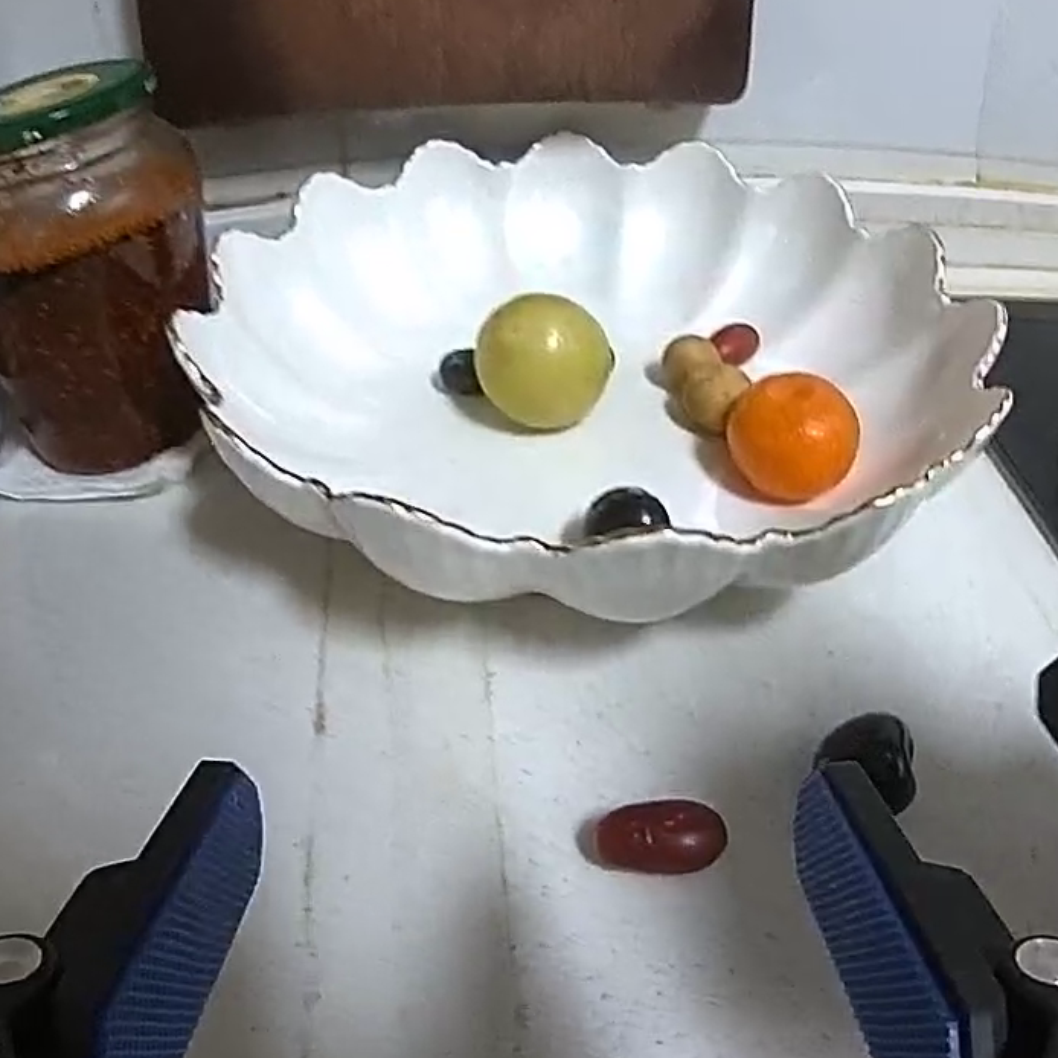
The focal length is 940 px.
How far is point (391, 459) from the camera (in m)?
0.33
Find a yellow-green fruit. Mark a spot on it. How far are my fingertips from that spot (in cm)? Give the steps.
Where the fingertips would meet: pixel (524, 776), depth: about 13.1 cm
Yellow-green fruit: pixel (540, 345), depth: about 31.8 cm
Ahead = object depth - fingertip depth = 31.8 - 13.1 = 18.7 cm
Right of the fingertips: about 0.5 cm
Down from the fingertips: about -9.9 cm
Straight-line distance = sqrt(ahead^2 + right^2 + down^2) = sqrt(18.7^2 + 0.5^2 + (-9.9)^2) = 21.2 cm
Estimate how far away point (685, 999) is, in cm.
19.7
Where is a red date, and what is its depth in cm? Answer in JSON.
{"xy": [668, 833], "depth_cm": 21.6}
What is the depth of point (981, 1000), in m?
0.07
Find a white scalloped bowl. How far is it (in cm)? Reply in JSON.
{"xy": [328, 331], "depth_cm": 36.6}
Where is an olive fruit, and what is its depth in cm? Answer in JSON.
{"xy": [888, 750], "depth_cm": 22.1}
